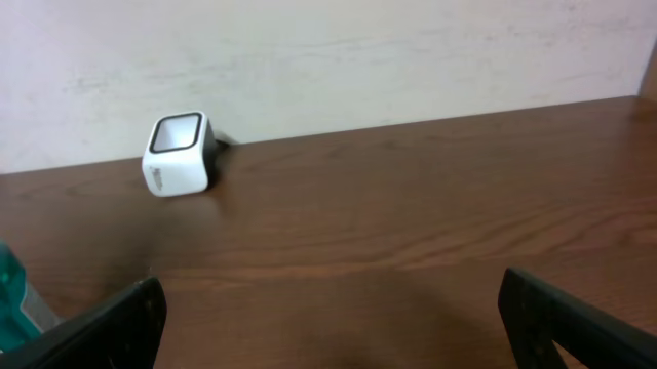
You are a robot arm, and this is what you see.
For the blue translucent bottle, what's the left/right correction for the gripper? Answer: Left: 7 inches
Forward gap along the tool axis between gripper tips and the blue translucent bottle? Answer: About 3 inches
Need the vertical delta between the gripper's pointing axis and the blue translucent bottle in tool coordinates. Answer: Down: 4 inches
